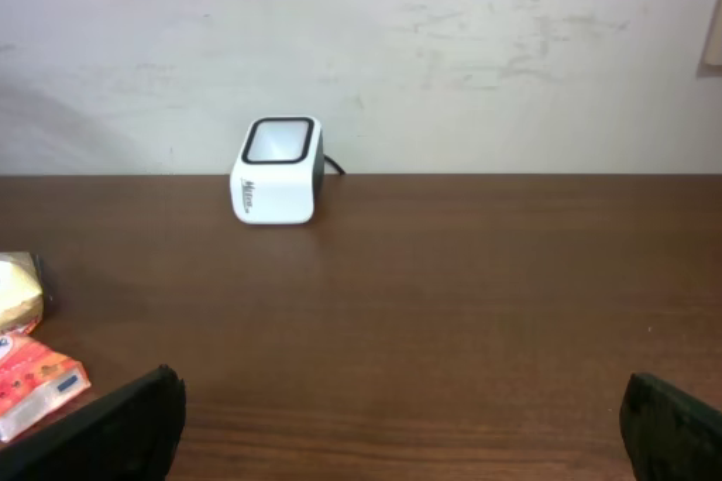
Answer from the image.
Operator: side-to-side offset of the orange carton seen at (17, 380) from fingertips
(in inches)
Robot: left by 9.6
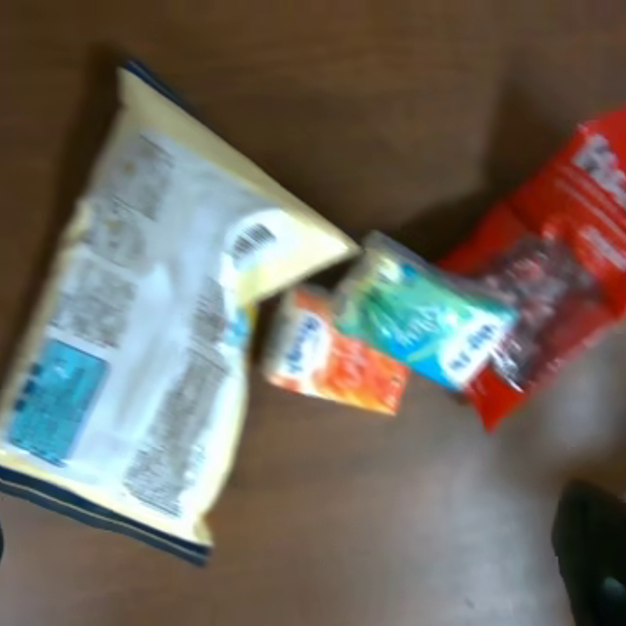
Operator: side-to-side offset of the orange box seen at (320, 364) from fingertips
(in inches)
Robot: right by 0.8
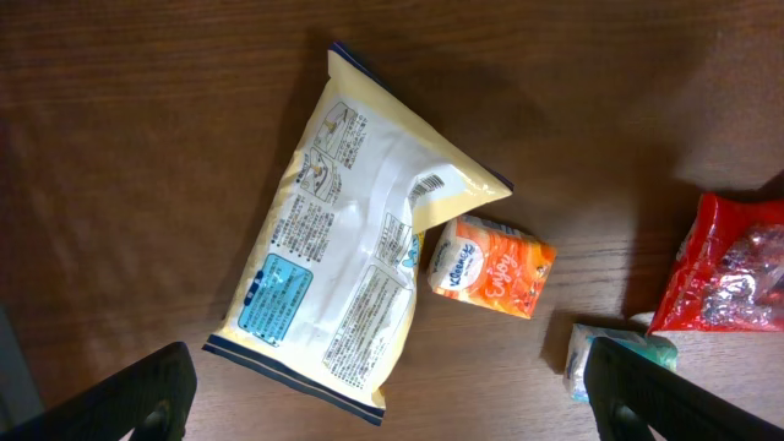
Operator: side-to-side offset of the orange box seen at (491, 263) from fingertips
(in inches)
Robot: right by 2.6
